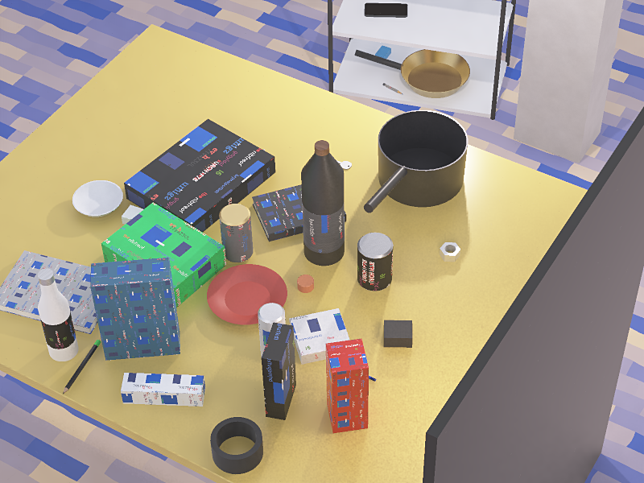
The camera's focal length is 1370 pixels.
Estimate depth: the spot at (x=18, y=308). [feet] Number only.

9.4

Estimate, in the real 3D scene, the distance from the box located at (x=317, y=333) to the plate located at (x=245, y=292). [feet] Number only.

0.7

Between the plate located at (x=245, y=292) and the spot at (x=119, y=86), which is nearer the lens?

plate located at (x=245, y=292)

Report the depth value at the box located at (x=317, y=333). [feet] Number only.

9.1

